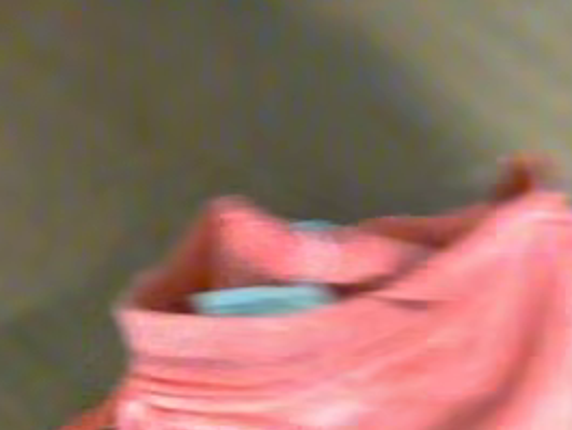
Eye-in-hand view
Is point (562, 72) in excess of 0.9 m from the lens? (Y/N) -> N
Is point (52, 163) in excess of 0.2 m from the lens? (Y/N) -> Y
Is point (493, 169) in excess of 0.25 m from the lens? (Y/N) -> Y
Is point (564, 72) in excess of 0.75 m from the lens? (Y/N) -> N
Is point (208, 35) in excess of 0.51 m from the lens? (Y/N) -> N
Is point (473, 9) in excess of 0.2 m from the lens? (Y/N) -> Y
